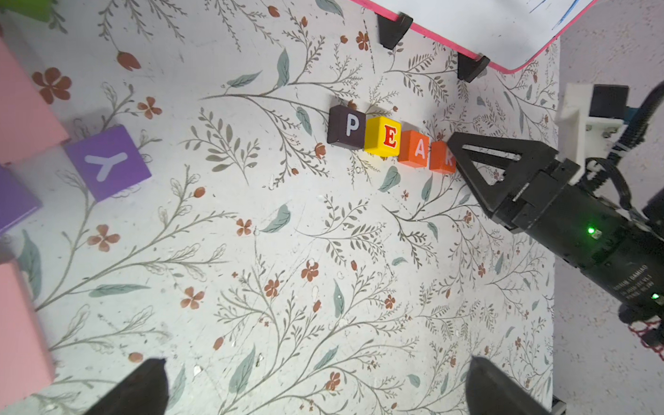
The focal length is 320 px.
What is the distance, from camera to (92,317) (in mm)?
175

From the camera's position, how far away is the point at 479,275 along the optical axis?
44.1 cm

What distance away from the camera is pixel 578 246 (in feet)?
0.881

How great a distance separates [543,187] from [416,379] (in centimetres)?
23.4

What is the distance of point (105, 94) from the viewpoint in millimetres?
174

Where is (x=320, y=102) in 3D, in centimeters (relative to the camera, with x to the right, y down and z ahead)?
(-1.1, -8.3, 26.4)

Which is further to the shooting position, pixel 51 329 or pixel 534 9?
pixel 534 9

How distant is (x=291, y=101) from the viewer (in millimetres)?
247

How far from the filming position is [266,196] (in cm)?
23.8

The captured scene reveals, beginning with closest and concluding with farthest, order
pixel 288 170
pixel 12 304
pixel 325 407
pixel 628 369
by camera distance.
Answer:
pixel 12 304
pixel 288 170
pixel 325 407
pixel 628 369

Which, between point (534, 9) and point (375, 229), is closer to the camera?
point (375, 229)

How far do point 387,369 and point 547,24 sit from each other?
0.403 metres

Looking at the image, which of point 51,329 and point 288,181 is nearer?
point 51,329

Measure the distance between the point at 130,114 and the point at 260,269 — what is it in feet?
0.418

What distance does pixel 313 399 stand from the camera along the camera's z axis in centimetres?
27.3

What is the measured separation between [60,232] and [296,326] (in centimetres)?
16.8

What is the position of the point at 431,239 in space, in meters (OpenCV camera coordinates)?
(0.114, 0.034, 0.369)

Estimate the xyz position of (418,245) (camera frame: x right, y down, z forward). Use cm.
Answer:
(9.5, 3.9, 35.5)

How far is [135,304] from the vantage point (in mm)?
188

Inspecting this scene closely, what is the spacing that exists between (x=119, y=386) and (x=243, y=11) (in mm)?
224

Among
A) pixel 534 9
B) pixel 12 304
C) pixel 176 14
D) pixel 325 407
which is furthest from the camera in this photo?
pixel 534 9

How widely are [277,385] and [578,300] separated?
2.271 feet

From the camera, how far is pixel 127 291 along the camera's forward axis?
185 mm
